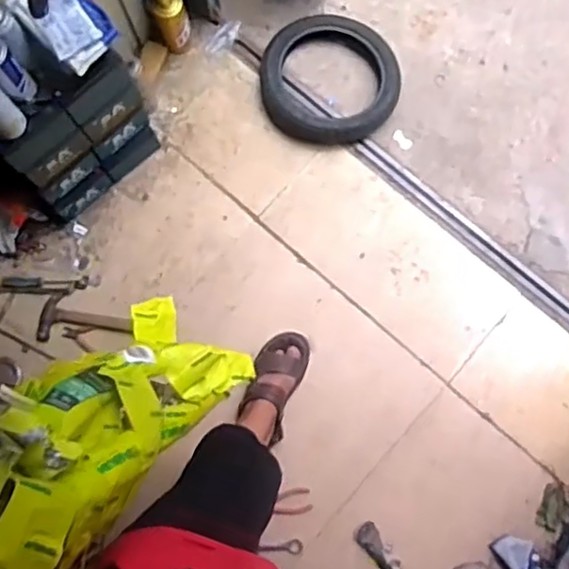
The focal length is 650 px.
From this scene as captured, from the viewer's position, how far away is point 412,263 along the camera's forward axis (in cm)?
157.4

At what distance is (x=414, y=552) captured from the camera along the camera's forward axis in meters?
1.45

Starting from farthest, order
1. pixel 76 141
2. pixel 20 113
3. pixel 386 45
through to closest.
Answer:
1. pixel 386 45
2. pixel 76 141
3. pixel 20 113

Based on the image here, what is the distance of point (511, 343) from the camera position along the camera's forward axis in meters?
1.52

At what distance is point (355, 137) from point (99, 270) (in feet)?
2.33

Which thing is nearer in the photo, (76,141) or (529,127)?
(76,141)

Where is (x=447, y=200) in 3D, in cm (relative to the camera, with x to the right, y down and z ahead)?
(40.0, -20.8, 161.3)

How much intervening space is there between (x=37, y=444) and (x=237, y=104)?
127.0cm

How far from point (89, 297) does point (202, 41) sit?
710 millimetres

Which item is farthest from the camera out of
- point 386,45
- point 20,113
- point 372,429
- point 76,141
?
point 386,45

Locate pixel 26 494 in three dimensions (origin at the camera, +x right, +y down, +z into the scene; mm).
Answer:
(-198, 161, 498)

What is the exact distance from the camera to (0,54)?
1.13 meters

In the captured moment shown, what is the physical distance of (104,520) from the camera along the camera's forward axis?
24.04 inches

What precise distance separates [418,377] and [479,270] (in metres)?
0.29

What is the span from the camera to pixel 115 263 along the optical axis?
156.7 cm

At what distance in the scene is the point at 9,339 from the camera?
153.1cm

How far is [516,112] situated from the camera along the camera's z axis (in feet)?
5.56

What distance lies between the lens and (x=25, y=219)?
5.091 feet

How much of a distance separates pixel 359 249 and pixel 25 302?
0.81 m

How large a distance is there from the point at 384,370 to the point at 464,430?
0.739 feet

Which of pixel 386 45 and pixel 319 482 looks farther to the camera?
pixel 386 45

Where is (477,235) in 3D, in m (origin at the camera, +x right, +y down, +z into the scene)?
(0.465, -0.117, 1.580)

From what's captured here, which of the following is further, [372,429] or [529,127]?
[529,127]
